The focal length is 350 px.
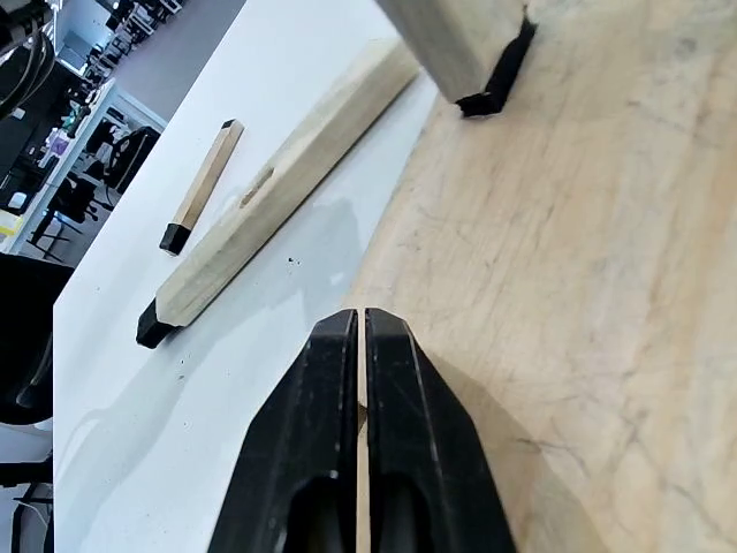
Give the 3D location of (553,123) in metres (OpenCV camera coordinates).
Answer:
(0.061, -0.056, 0.113)

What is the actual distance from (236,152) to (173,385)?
224mm

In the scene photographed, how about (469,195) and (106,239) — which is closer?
(469,195)

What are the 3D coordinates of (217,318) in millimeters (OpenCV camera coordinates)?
(-95, 13, 226)

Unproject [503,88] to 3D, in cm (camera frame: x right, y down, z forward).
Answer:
(5.1, -7.7, 12.9)

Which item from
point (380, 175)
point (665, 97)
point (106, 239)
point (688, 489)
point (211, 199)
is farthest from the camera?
point (106, 239)

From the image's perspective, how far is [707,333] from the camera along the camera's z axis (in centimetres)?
7.4

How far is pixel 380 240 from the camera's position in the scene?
148 mm

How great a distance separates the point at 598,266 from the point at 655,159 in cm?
3.3

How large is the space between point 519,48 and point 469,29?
0.026 m

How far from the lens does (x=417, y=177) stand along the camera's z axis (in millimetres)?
148

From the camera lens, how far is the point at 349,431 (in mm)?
60

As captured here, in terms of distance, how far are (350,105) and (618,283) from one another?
0.158m

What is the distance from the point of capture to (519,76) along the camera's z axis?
5.12 inches

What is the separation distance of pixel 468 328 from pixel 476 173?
0.059 metres

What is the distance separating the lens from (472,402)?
9.1 cm

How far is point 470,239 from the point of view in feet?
0.377

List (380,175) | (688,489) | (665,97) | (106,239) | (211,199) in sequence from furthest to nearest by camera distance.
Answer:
1. (106,239)
2. (211,199)
3. (380,175)
4. (665,97)
5. (688,489)

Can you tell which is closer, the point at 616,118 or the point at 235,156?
the point at 616,118

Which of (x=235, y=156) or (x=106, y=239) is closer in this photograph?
(x=235, y=156)

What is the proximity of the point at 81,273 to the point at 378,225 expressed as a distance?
57.9cm

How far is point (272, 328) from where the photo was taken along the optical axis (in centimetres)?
18.7

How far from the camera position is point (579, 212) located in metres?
0.096
